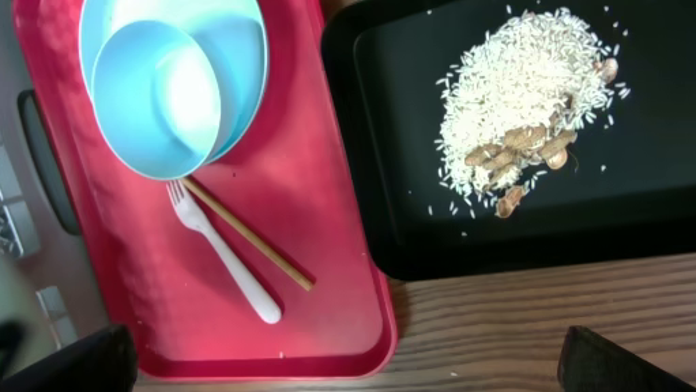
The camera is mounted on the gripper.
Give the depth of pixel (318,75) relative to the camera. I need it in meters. 0.330
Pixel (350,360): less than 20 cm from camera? No
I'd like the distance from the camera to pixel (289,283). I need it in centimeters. 38.3
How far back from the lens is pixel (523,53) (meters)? 0.277
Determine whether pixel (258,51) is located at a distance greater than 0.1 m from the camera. Yes
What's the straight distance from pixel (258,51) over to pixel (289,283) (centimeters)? 19.4
